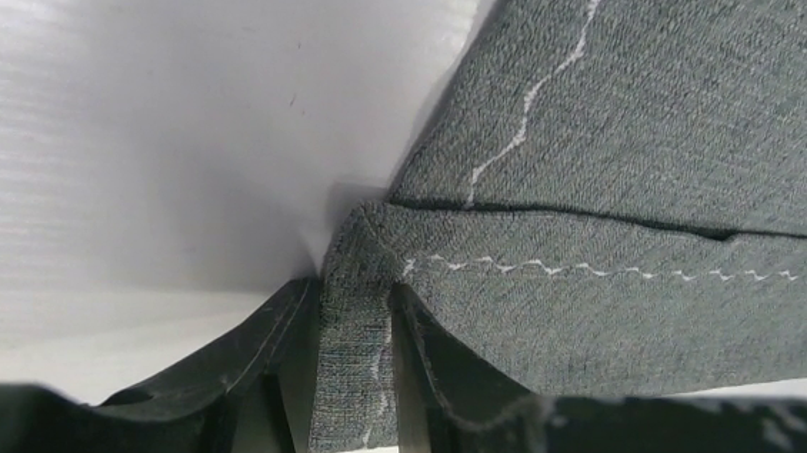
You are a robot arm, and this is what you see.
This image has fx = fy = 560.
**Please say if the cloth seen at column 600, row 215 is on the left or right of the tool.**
Right.

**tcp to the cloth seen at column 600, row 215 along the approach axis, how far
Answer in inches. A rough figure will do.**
Approximately 1 inch.

